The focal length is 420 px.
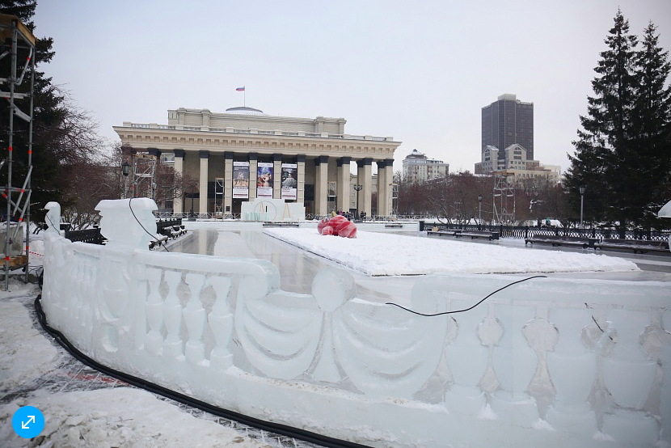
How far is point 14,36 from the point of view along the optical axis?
7.48 meters

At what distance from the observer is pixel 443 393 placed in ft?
7.58

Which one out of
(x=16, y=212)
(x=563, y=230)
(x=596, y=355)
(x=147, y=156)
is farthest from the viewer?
(x=147, y=156)

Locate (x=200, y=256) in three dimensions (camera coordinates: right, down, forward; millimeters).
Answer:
(-1007, 244, 3094)

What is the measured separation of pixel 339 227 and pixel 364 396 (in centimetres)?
1966

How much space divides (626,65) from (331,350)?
38.6 metres

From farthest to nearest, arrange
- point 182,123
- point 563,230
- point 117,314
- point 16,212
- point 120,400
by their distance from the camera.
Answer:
1. point 182,123
2. point 563,230
3. point 16,212
4. point 117,314
5. point 120,400

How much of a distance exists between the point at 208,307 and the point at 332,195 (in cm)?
7198

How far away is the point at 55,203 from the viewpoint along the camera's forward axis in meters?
7.04

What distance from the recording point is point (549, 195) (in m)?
55.9

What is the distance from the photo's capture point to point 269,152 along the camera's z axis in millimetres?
70562

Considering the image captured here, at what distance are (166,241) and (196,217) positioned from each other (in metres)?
39.9

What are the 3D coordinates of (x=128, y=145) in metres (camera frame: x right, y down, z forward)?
(-20.91, -7.87, 41.94)

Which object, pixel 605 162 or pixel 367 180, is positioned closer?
pixel 605 162

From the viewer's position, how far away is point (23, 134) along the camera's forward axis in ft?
35.2

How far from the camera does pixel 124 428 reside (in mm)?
2623

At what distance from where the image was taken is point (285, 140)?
233ft

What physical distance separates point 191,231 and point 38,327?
93.1 feet

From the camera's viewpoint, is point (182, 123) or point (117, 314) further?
point (182, 123)

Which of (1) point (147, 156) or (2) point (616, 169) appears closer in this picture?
(2) point (616, 169)

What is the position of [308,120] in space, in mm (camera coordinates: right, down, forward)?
(-5064, -19272, 77750)

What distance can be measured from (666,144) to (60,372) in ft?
115

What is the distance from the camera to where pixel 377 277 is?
9102mm
